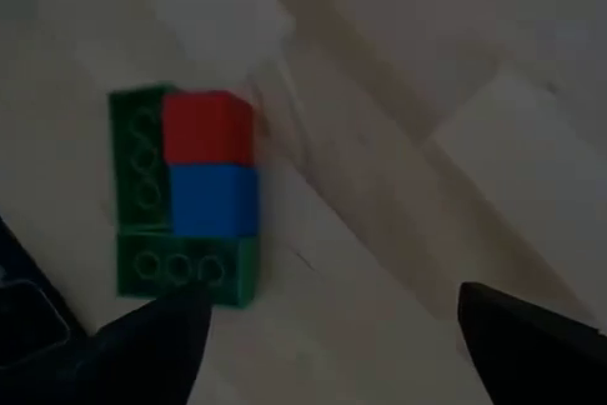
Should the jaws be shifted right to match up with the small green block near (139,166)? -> no
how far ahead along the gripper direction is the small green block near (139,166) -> Something like 8.2 cm.
